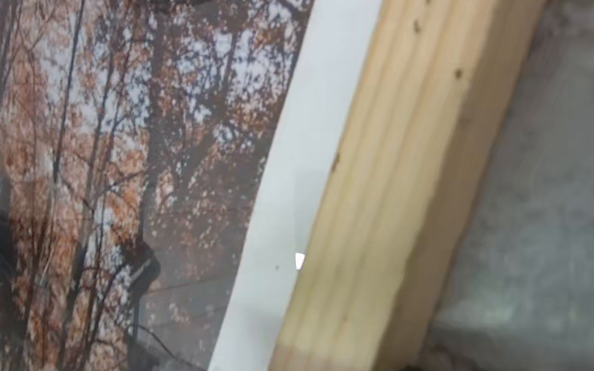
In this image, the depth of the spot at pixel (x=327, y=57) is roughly 0.11 meters.
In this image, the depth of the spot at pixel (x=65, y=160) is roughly 0.18 meters.
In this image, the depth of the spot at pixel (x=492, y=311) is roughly 0.09 meters.
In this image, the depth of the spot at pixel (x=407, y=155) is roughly 0.09 meters.
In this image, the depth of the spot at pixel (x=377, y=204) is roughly 0.09 meters.
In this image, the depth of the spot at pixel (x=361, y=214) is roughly 0.09 meters.
